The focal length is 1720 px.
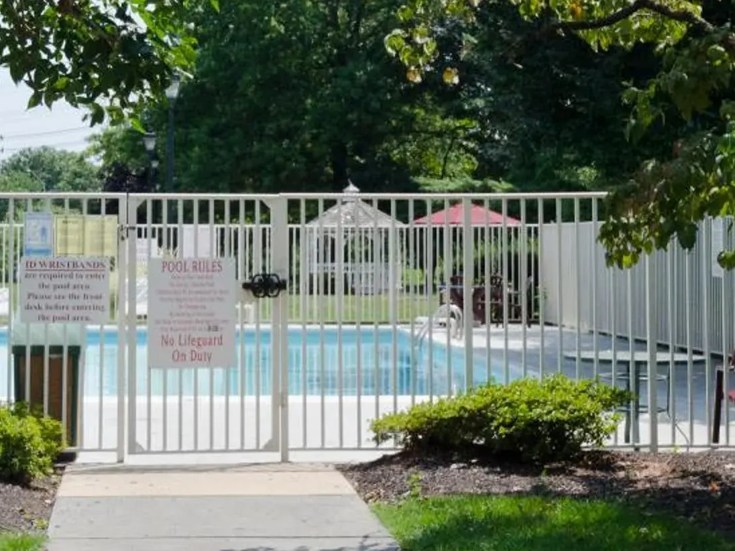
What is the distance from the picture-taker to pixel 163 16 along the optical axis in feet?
20.2

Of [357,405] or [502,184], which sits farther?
[502,184]

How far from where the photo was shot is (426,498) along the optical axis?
12240 millimetres

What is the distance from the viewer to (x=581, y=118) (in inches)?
1268

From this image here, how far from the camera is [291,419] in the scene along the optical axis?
17079 mm

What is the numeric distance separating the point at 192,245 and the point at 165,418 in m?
1.43

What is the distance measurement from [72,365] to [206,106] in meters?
34.3

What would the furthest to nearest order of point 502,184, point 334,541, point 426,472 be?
point 502,184 > point 426,472 > point 334,541

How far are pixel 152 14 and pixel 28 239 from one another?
771 centimetres

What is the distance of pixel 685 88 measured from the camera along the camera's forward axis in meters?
10.9

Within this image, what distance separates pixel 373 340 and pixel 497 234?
141cm

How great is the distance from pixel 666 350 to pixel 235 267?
13.9m

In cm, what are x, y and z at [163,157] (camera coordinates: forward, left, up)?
(6326, 757, 435)

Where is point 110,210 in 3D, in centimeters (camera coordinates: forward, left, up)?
(1452, 218, 55)

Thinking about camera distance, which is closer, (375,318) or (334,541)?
(334,541)

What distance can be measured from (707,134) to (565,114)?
21971mm

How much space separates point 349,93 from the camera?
45.0 metres

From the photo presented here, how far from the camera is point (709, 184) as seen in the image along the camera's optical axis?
10.4 meters

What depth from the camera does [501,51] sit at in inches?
1021

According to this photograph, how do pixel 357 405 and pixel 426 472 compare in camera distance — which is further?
pixel 357 405

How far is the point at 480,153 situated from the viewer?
43218 mm

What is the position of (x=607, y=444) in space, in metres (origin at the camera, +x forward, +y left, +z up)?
(14.99, -2.03, -1.43)

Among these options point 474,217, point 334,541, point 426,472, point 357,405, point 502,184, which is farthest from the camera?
point 502,184
